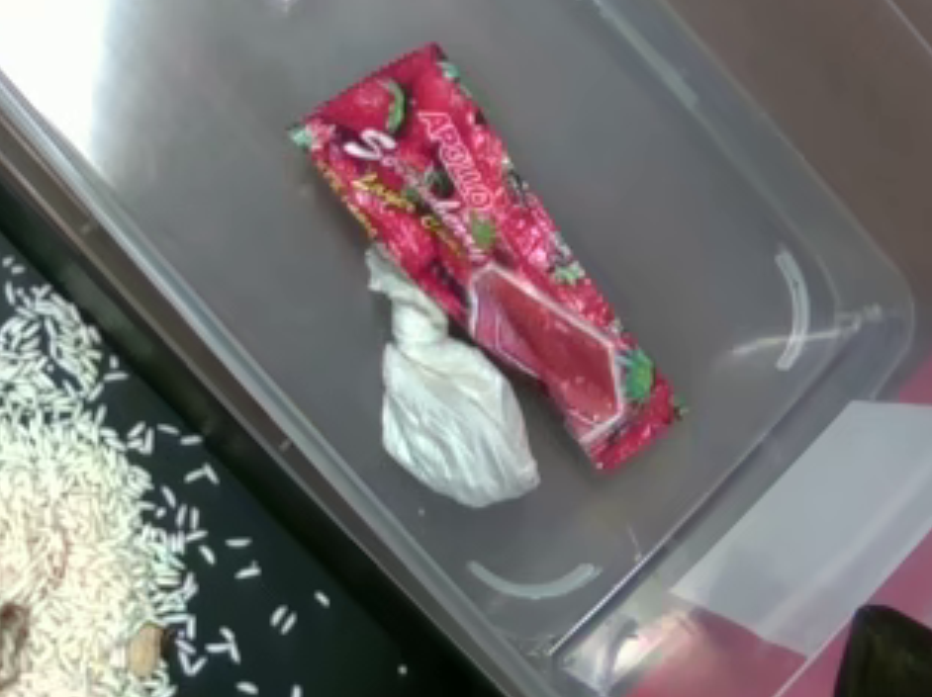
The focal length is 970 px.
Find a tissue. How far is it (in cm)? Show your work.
Pixel: (452, 410)
Opposite edges: (381, 437), (475, 347)
Apparent size = √((475 − 381)² + (437 − 347)²) = 130 px
True size ≈ 3.7 cm
Depth = focal length × true size ÷ apparent size = 970 × 3.7 ÷ 130 = 27.6 cm
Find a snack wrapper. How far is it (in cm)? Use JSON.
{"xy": [512, 268], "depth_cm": 27.8}
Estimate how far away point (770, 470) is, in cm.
30.2
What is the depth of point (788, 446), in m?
0.305
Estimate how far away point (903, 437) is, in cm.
24.9
